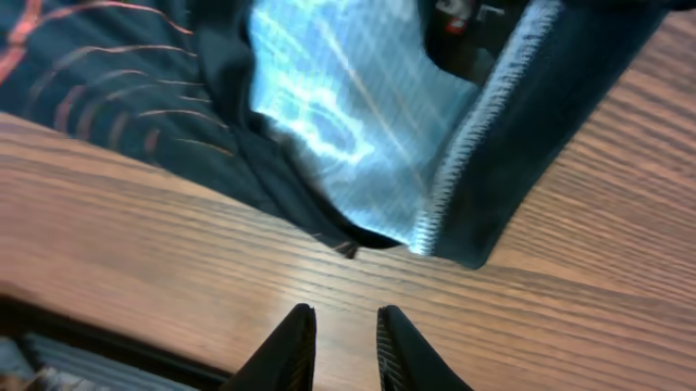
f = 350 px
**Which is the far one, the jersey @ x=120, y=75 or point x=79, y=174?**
point x=79, y=174

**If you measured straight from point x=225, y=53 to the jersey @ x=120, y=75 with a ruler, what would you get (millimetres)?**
48

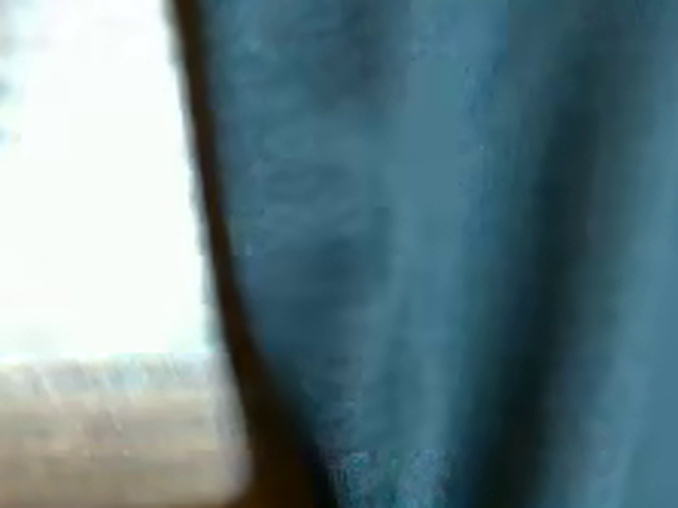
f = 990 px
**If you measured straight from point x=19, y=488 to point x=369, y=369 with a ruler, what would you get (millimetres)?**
34

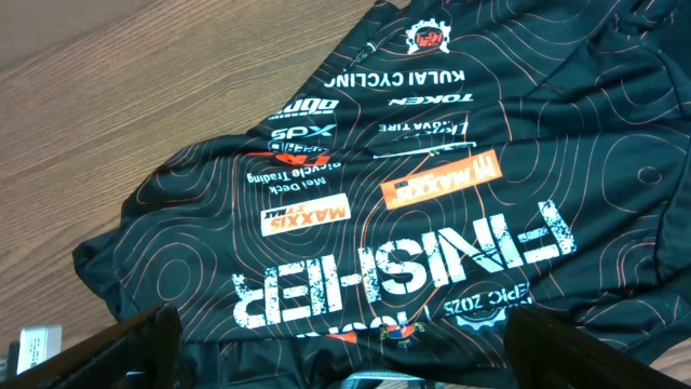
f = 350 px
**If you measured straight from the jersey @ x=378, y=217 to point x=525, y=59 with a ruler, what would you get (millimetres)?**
205

